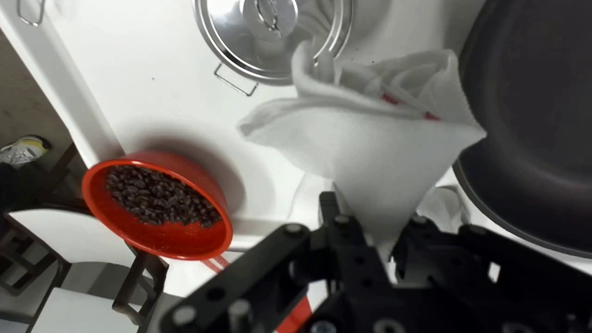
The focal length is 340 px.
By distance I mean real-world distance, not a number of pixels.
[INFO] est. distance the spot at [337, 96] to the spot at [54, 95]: 30.7 cm
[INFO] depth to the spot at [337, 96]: 14.5 cm
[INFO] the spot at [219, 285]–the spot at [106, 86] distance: 30.8 cm
